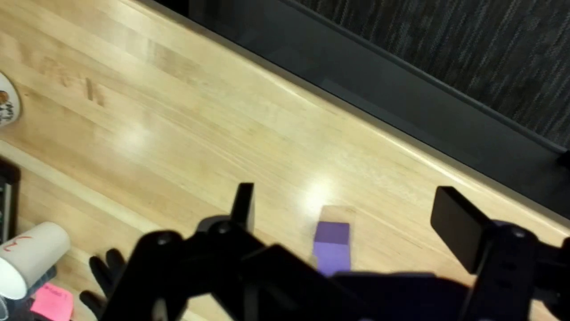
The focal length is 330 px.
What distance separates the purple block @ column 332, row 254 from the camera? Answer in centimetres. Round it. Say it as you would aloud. thirty-five centimetres
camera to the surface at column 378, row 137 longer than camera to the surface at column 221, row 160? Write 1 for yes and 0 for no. 0
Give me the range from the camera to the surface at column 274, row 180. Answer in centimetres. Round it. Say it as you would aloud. thirty-seven centimetres
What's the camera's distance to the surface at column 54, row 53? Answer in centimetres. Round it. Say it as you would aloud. thirty-eight centimetres
